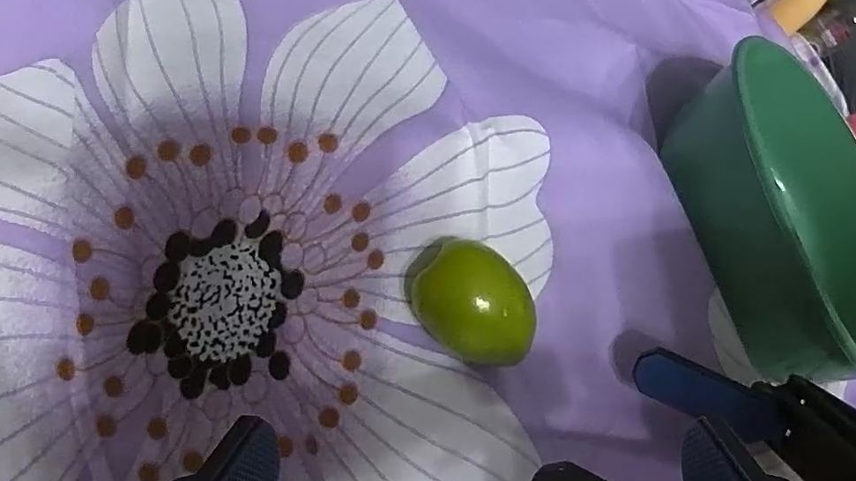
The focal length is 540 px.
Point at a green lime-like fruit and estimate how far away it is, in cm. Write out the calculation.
Position in the image: (470, 296)
Opposite edges: (437, 341), (512, 266)
Apparent size = √((512 − 437)² + (341 − 266)²) = 106 px
Actual size ≈ 3.3 cm
Depth = focal length × actual size ÷ apparent size = 540 × 3.3 ÷ 106 = 16.8 cm
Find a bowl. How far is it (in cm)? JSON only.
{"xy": [769, 188], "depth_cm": 19.3}
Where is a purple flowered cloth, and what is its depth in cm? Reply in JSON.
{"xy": [146, 65], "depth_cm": 13.0}
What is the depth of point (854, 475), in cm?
13.6
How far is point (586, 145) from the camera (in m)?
0.209
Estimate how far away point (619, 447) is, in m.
0.195
